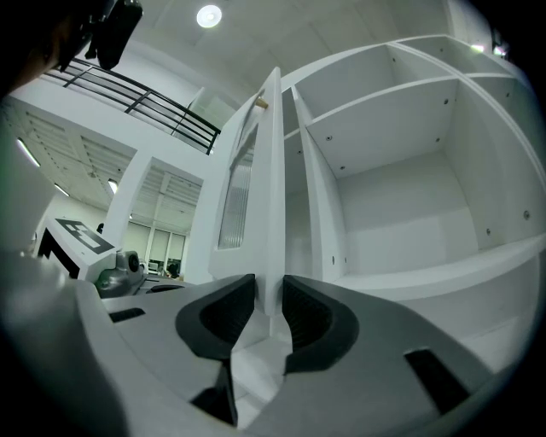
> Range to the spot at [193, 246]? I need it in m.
I'd say 1.222 metres.
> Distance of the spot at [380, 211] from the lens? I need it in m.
Depth: 0.315 metres.
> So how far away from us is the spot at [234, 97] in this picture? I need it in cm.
Roughly 255.8 centimetres.
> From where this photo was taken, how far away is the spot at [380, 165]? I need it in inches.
12.9 inches from the camera.
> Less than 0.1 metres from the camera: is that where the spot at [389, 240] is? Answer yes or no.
No.
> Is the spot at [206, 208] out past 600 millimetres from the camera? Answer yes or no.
Yes.
